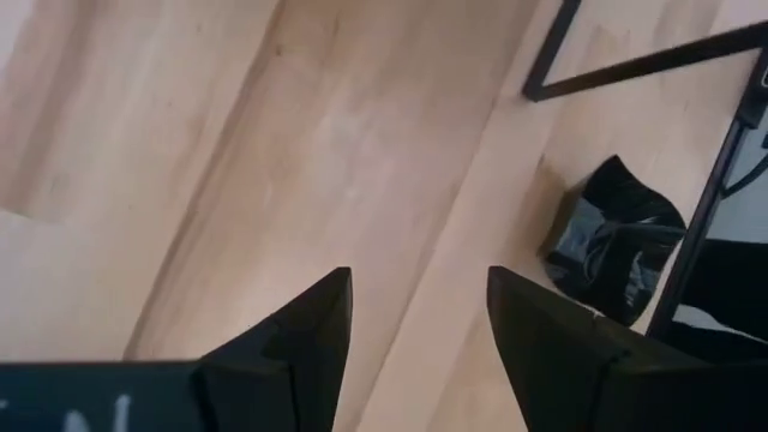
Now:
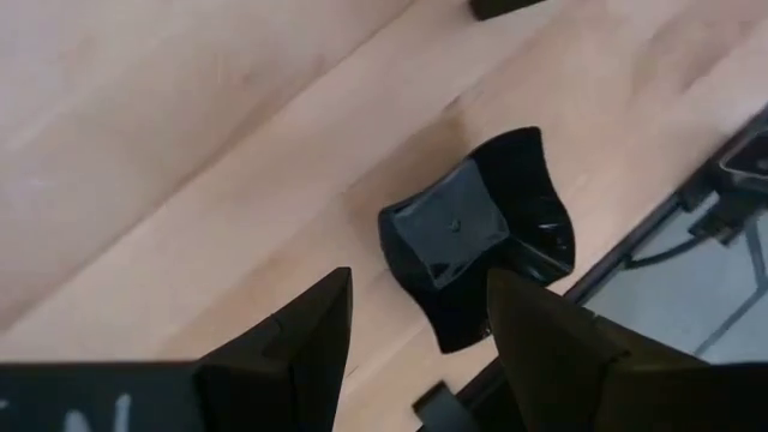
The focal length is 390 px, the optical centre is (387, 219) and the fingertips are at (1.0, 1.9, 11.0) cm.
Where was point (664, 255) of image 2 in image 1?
[751, 174]
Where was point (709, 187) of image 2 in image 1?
[762, 104]
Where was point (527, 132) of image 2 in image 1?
[609, 163]
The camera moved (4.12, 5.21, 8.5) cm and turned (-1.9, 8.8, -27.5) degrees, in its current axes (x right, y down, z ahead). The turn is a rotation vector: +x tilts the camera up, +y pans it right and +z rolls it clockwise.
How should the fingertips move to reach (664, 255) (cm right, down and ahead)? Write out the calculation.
Match in image 1: (751, 174)
Lens distortion: small
With the camera's turn undone = (751, 174) rotated by (1.9, -8.8, 27.5) degrees = (639, 307)
Shift in y = 307 − 255 = 52 px
Pixels from centre = 307 − 219 = 88 px
Depth = (focal length × move down − pixels from centre × move ahead) / shift = (390 × 5.21 − 88 × 8.5) / 52 = (2031.9 − 748) / 52 = 1283.9 / 52 = 24.7 cm
Right of the camera ≈ 17.8 cm
Down from the camera ≈ 2.2 cm
Offset = (right, down, depth) − fingertips = (17.8, 2.2, 24.7) − (1.0, 1.9, 11.0) = (16.8, 0.3, 13.7) cm
Would closing now pinch that exact spot? no
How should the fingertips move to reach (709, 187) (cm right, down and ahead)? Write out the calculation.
Match in image 1: (762, 104)
Lens distortion: small
With the camera's turn undone = (762, 104) rotated by (1.9, -8.8, 27.5) degrees = (674, 257)
Shift in y = 257 − 187 = 70 px
Pixels from centre = 257 − 219 = 38 px
Depth = (focal length × move down − pixels from centre × move ahead) / shift = (390 × 5.21 − 38 × 8.5) / 70 = (2031.9 − 323) / 70 = 1708.9 / 70 = 24.4 cm
Right of the camera ≈ 20.5 cm
Down from the camera ≈ -2.0 cm
Offset = (right, down, depth) − fingertips = (20.5, -2.0, 24.4) − (1.0, 1.9, 11.0) = (19.5, -3.9, 13.4) cm
Would closing now pinch that exact spot? no
